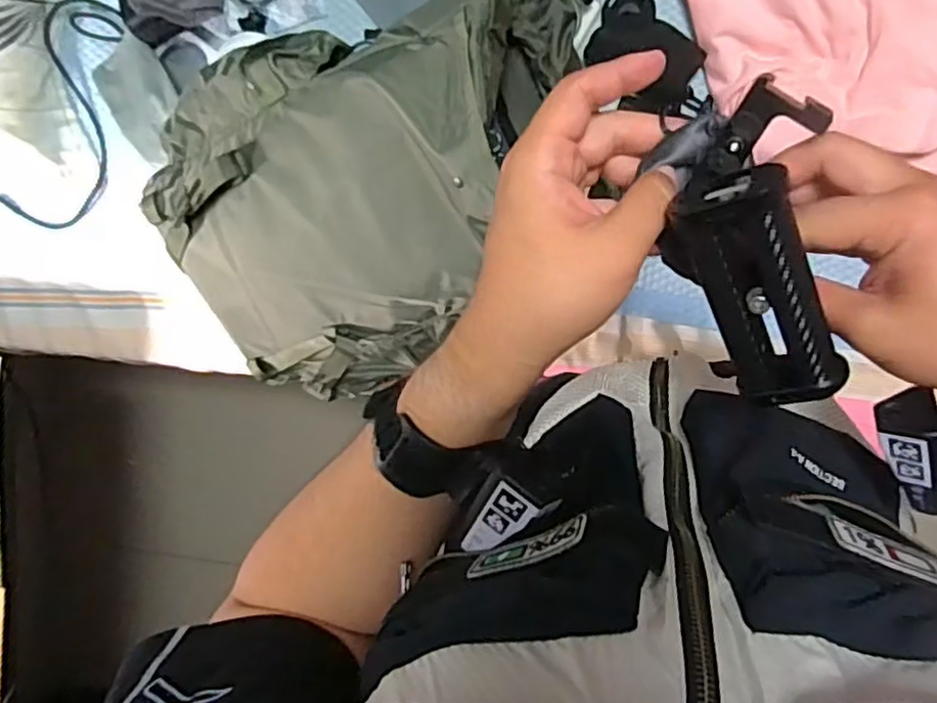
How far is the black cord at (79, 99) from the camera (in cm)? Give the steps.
Edge pixels: (102, 1), (43, 229)
True span: about 30.1 cm
Span in the image = sqrt((102 - 43)^2 + (229 - 1)^2) = 236 px
Focal length: about 690 px
Depth = focal length * true span / span in the image = 690 * 30.1 / 236 = 88.0 cm
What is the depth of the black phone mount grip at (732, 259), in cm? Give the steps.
Edge pixels: (762, 76), (784, 404)
True span: about 14.7 cm
Span in the image = sqrt((784 - 762)^2 + (404 - 76)^2) = 329 px
Depth = focal length * true span / span in the image = 690 * 14.7 / 329 = 30.8 cm
